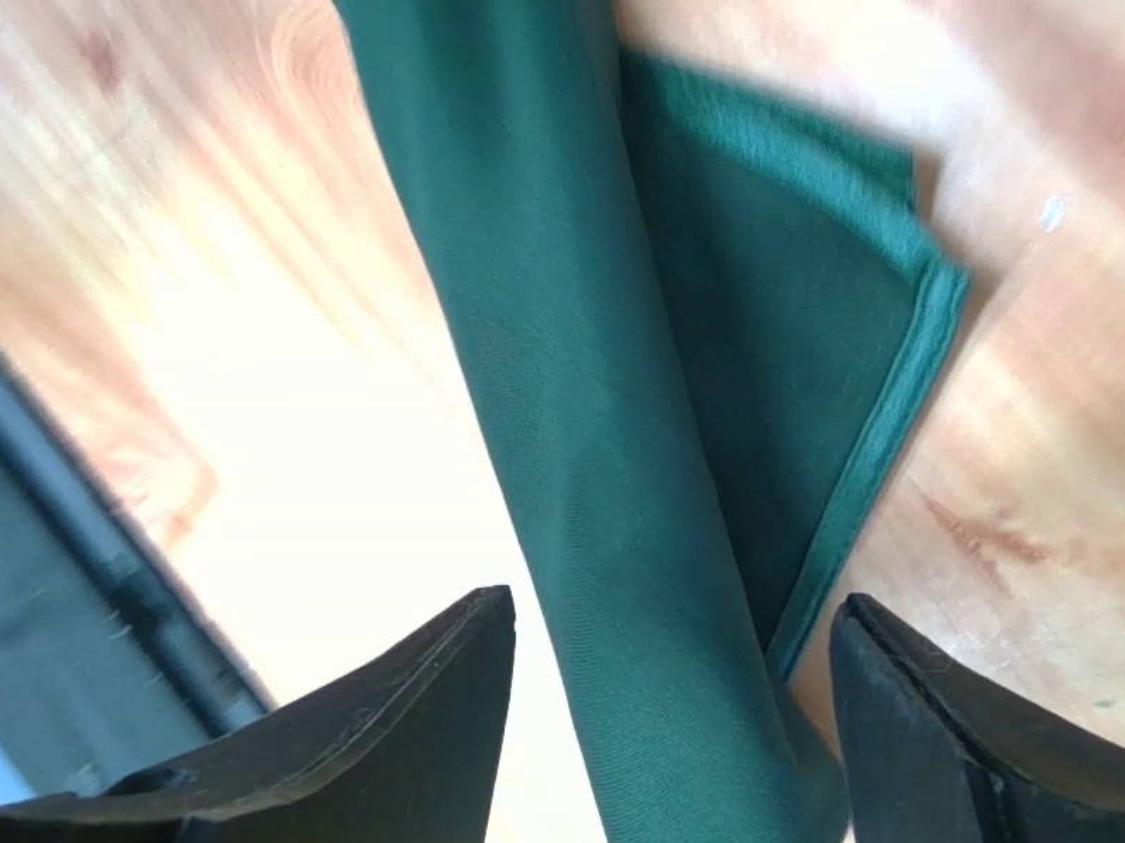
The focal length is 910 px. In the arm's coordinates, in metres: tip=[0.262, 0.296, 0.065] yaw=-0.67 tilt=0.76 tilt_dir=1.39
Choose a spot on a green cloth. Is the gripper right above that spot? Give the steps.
Green cloth: at (698, 284)
Going straight down, the gripper lands at: (713, 574)
Offset right in the picture ≈ -0.015 m
Offset up in the picture ≈ 0.052 m
Picture right, in the arm's axes = (cos(yaw), sin(yaw)) = (cos(-0.67), sin(-0.67)) = (0.784, -0.621)
Picture up, in the arm's axes = (-sin(yaw), cos(yaw)) = (0.621, 0.784)
Move = offset right × picture right + offset up × picture up = -0.015 × (0.784, -0.621) + 0.052 × (0.621, 0.784) = (0.021, 0.050) m
New position = tip + move = (0.262, 0.296) + (0.021, 0.050) = (0.283, 0.346) m
Distance to move = √(0.021² + 0.050²) = 0.054 m
Lined up (within 0.02 m)? 0.054 ≥ 0.02, so no
